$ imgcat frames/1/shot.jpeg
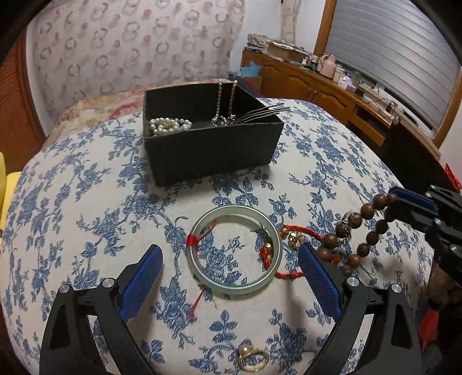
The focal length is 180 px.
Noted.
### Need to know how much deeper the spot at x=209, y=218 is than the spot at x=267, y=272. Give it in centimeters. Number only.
2.6

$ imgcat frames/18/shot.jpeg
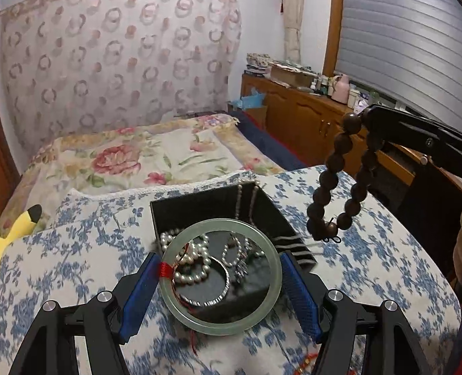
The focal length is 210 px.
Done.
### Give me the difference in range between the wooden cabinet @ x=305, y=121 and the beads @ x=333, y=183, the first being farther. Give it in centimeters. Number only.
137.4

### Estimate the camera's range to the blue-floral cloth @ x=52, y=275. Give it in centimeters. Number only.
16.5

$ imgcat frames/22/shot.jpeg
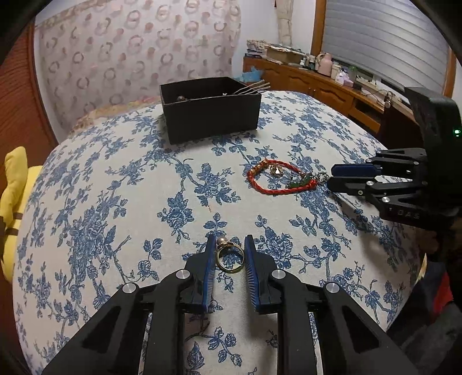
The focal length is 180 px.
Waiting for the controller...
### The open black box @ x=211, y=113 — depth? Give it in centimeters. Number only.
20.3

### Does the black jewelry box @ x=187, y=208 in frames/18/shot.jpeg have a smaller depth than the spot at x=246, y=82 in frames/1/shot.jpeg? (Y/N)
Y.

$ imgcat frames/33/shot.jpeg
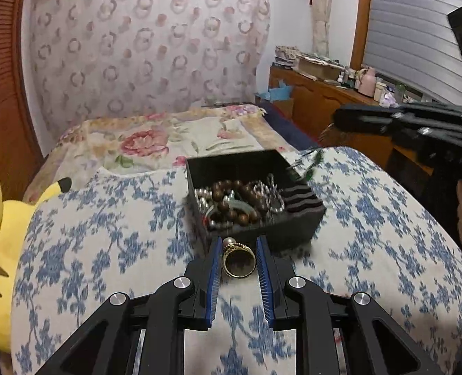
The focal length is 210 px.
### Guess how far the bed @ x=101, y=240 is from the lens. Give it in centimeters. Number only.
22.4

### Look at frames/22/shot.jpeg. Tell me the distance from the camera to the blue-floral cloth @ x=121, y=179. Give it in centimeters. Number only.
17.4

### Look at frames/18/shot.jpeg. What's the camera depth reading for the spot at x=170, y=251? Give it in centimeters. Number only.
11.7

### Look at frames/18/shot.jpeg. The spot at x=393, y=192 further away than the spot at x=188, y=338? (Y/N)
Y.

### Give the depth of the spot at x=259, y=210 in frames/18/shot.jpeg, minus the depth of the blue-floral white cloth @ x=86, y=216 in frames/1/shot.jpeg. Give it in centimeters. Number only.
12.0

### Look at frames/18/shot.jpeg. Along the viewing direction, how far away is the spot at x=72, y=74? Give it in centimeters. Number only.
117.3

